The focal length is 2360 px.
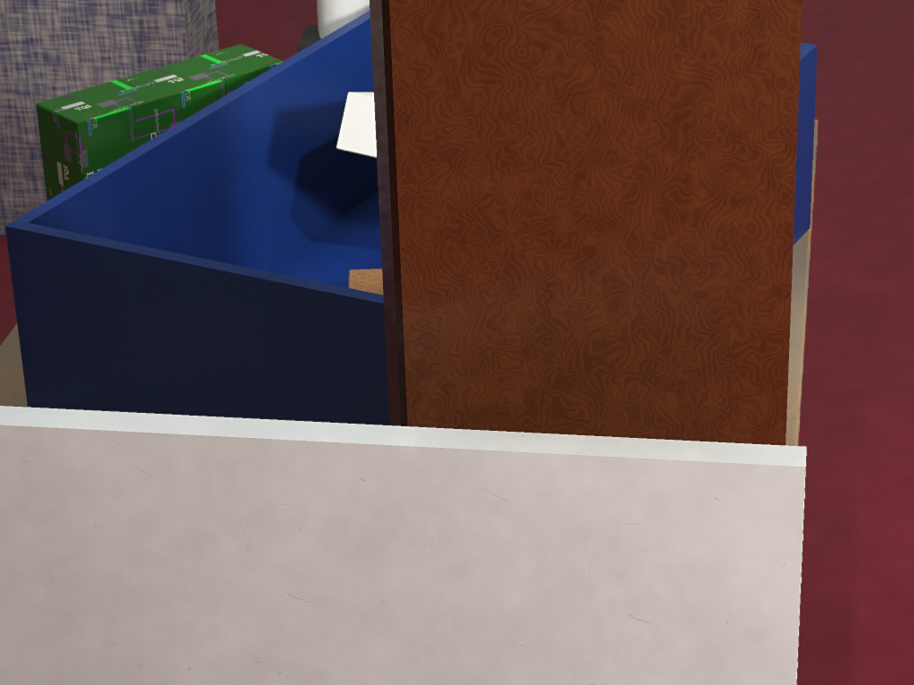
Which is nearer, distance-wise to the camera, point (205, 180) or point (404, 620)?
point (404, 620)

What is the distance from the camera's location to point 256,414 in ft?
5.481

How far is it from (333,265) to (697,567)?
91.5cm

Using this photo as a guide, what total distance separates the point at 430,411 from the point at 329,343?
0.387 m

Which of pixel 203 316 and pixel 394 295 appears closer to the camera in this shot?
pixel 394 295

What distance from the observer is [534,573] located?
1185 mm

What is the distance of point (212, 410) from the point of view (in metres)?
1.689

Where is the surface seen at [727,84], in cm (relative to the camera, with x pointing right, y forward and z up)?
(13.3, 116.5, 12.7)

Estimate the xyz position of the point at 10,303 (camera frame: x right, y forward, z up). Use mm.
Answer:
(-669, 3536, 58)

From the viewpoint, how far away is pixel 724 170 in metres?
1.185

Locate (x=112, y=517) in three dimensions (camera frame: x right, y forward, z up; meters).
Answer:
(-0.177, 1.210, -0.090)

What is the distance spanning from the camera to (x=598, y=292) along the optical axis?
3.971 ft

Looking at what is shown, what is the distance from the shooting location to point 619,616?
118.8 centimetres

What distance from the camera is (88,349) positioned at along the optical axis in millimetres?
1722

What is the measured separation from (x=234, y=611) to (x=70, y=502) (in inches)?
3.99

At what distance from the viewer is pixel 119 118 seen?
6.437ft

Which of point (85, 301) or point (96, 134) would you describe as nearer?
point (85, 301)

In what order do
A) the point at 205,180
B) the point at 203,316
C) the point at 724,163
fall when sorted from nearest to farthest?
1. the point at 724,163
2. the point at 203,316
3. the point at 205,180

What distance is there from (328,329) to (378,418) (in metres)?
0.071

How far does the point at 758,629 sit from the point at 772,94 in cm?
26.6

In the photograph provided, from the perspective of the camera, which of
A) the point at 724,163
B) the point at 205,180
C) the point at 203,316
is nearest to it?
the point at 724,163

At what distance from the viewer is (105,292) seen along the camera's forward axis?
1691mm

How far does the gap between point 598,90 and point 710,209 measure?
88mm
